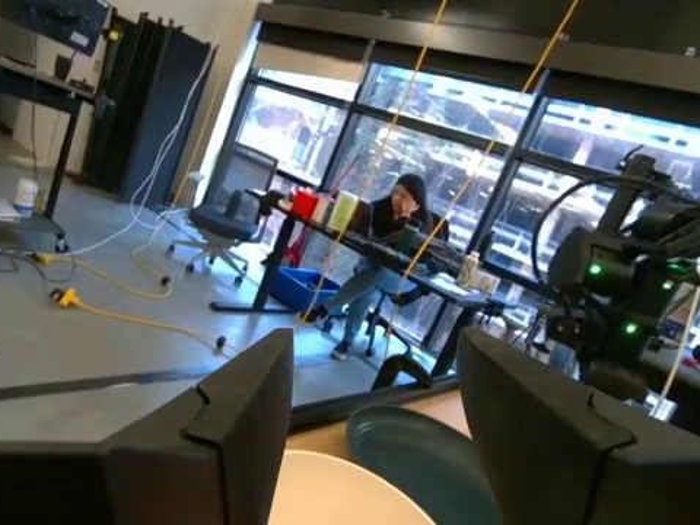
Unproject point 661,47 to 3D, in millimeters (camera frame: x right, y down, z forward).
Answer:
(1885, -1307, 2973)

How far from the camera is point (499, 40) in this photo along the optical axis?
3.54m

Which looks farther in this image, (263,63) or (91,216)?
(263,63)

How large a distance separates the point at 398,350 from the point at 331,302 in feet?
2.56

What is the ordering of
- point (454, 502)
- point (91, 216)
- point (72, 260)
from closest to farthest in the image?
point (454, 502), point (72, 260), point (91, 216)

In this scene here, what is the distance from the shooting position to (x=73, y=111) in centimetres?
265.6

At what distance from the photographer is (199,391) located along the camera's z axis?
7.1 cm

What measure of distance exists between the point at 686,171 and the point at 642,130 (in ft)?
1.21

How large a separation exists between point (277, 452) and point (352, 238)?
233.7 centimetres

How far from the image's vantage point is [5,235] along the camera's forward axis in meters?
2.58

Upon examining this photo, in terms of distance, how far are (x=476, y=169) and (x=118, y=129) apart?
3.34 m

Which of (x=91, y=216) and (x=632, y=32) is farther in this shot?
(x=91, y=216)

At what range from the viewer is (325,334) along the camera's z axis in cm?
338.1

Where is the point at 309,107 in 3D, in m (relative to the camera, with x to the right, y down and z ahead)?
(-0.396, -1.501, 4.559)

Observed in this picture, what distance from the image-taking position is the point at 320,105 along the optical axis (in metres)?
4.50

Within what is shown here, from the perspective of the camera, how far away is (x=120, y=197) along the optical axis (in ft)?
14.51

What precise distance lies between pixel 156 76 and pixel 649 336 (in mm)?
4632

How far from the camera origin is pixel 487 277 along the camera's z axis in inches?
99.96

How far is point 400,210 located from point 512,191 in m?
1.02

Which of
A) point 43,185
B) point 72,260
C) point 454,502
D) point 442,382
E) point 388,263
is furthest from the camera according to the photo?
point 43,185

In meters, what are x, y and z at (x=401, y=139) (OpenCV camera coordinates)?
(0.428, -1.037, 4.019)

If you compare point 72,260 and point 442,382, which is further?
point 72,260

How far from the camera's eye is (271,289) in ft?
11.92
